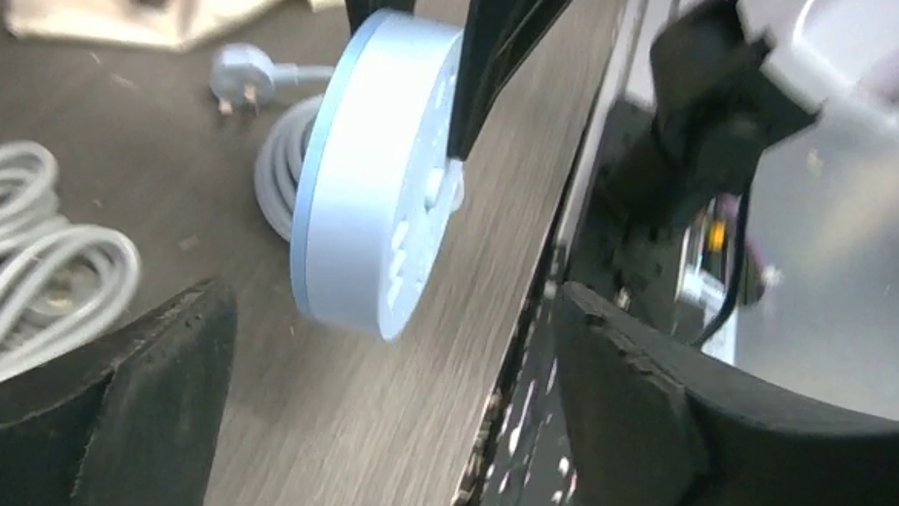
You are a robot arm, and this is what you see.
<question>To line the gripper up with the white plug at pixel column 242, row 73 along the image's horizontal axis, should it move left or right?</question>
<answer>left</answer>
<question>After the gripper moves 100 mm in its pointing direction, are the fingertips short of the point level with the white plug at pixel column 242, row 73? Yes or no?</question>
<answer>yes</answer>
